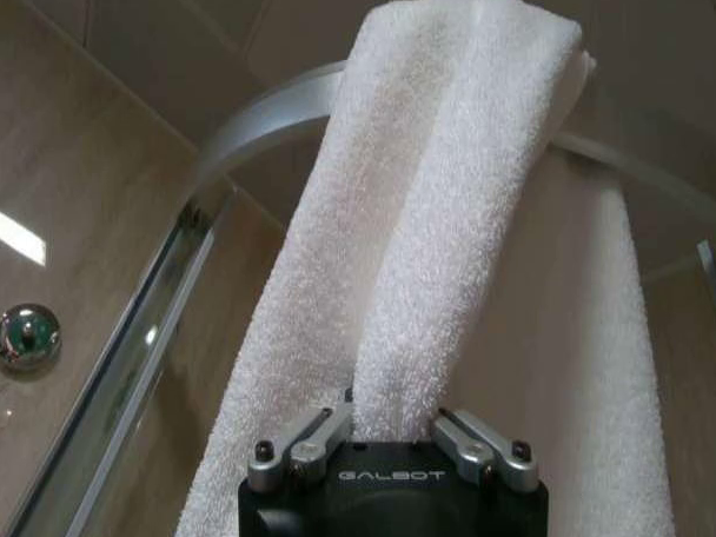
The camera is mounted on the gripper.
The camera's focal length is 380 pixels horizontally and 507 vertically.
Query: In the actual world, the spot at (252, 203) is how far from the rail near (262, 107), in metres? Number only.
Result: 0.662
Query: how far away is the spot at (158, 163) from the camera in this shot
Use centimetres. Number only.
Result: 98.0
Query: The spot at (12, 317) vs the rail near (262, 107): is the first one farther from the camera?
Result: yes
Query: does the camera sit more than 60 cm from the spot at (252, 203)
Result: yes
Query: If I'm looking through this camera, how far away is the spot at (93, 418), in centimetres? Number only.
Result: 38.3
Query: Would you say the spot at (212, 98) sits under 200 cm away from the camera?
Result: yes
